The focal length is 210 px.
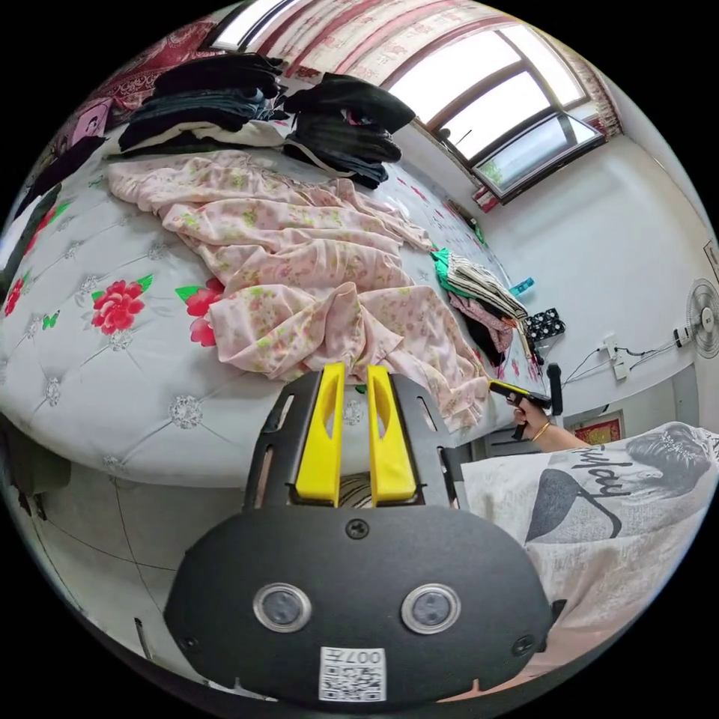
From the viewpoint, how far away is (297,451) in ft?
0.236

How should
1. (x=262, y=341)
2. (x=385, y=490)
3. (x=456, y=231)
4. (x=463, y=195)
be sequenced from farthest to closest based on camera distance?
1. (x=463, y=195)
2. (x=456, y=231)
3. (x=262, y=341)
4. (x=385, y=490)

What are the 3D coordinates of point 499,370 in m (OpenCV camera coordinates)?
(0.516, 0.018, 0.689)

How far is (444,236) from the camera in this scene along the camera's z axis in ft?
3.190

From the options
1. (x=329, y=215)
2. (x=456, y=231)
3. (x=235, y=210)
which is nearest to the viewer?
(x=235, y=210)

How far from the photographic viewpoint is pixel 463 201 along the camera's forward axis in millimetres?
1691

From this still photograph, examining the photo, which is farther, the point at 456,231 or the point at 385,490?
the point at 456,231

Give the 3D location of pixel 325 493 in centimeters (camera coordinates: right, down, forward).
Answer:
(-1.1, 4.1, 6.0)

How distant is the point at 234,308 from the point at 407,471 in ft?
0.775

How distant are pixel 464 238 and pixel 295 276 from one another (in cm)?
157.5

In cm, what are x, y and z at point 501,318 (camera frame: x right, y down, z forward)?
(47.0, -15.6, 60.5)

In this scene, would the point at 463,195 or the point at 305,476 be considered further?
the point at 463,195

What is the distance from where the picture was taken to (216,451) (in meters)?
0.189

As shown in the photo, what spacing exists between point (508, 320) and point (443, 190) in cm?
194.2

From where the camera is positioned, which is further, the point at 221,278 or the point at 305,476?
the point at 221,278

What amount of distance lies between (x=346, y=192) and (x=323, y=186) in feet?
0.249

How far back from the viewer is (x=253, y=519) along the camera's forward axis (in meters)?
0.046

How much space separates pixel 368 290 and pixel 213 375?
0.963 ft

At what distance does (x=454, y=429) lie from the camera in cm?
42.2

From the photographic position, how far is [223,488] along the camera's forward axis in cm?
18.6

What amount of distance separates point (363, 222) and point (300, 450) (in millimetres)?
528

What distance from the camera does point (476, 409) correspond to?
19.39 inches

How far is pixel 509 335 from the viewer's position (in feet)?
2.038
